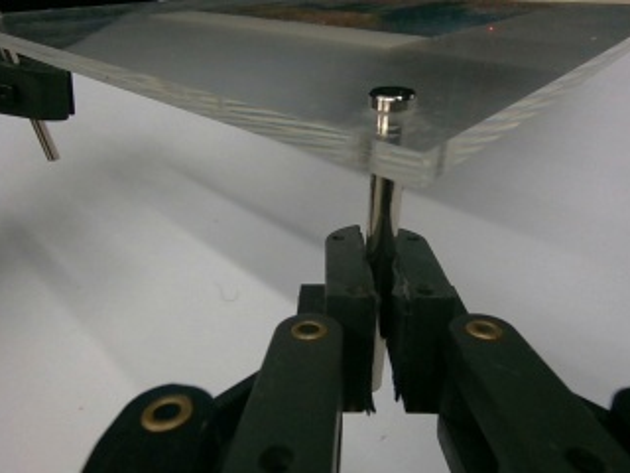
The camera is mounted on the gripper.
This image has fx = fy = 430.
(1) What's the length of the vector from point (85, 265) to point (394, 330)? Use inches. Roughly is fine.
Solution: My estimate is 9 inches.
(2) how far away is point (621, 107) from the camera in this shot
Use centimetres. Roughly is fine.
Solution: It's roughly 22 centimetres from the lens.
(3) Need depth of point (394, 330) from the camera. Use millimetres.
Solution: The camera is 78 millimetres from point (394, 330).
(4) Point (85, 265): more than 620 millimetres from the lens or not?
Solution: no
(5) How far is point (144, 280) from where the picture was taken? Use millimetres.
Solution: Close to 230 millimetres.
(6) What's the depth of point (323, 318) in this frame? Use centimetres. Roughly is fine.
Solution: Roughly 7 centimetres.
